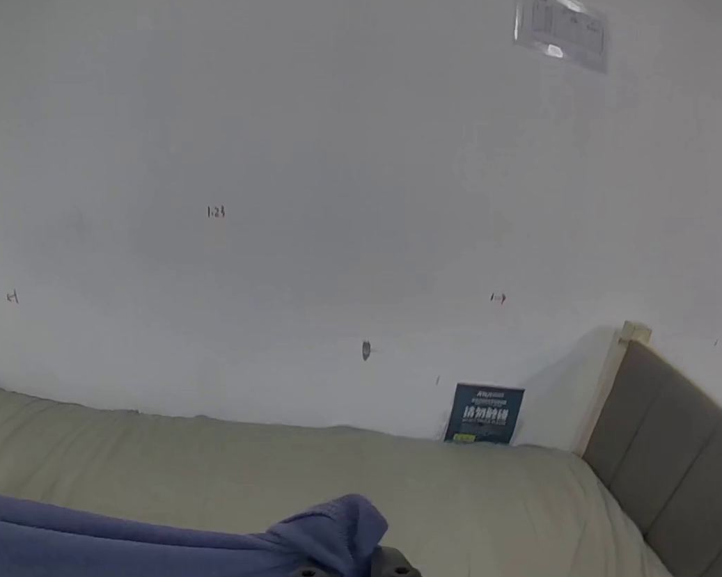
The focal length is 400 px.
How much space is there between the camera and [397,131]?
75.0 centimetres

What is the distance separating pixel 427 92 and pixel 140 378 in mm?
911

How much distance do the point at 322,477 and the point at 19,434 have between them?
0.732m

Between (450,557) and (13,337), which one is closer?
(450,557)

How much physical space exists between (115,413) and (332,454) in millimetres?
545

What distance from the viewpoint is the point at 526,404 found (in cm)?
89.0

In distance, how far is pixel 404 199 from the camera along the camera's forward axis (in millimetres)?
783

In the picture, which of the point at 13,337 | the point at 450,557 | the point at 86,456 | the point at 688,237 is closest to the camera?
the point at 450,557

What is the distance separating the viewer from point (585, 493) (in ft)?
2.110

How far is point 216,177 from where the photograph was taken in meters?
0.770

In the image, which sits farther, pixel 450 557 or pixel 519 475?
pixel 519 475

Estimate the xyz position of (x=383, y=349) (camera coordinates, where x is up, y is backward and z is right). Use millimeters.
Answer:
(-133, -859, 49)

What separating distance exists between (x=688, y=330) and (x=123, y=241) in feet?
4.654

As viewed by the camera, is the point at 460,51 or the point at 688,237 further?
the point at 688,237

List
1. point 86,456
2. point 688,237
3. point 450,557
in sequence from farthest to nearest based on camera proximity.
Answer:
point 688,237 → point 86,456 → point 450,557

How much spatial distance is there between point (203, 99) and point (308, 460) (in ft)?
2.527

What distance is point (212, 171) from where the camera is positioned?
767 millimetres

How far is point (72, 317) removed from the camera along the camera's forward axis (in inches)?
32.86

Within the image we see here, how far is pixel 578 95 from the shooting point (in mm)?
717

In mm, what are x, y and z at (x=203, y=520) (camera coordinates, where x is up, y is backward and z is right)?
(-365, -529, -262)

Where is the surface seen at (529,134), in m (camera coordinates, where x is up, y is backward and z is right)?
(0.331, -0.743, 0.336)

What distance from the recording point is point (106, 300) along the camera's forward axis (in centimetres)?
82.6

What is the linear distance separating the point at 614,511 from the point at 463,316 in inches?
20.41
